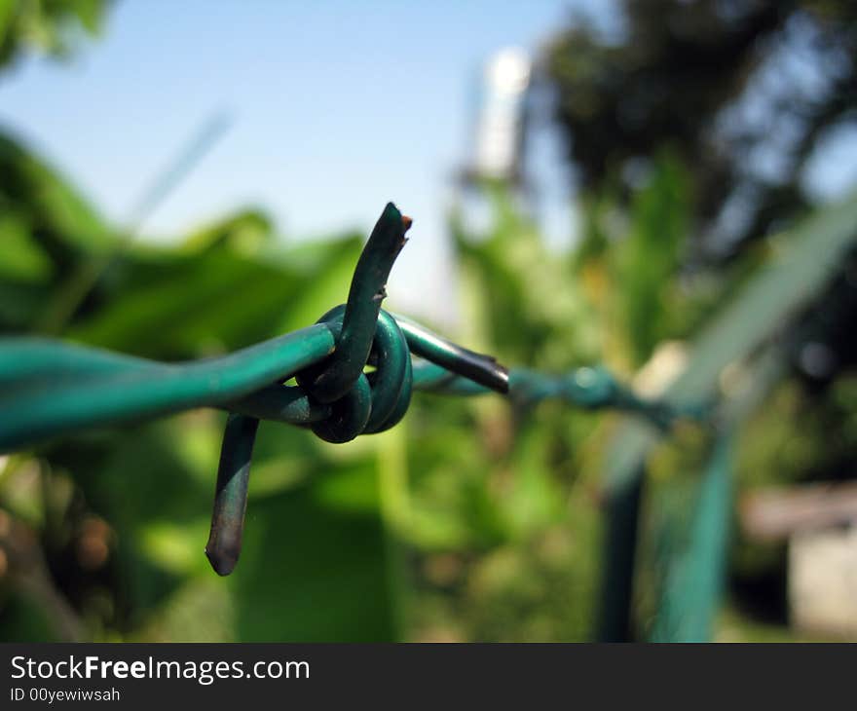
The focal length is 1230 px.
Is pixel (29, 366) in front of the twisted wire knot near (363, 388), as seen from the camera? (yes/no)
Yes
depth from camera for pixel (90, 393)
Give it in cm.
About 8.2 cm
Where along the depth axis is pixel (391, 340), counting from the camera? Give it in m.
About 0.107 m
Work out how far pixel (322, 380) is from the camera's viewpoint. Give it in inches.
About 4.0 in
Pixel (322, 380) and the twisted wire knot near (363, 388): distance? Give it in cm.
About 0.5 cm
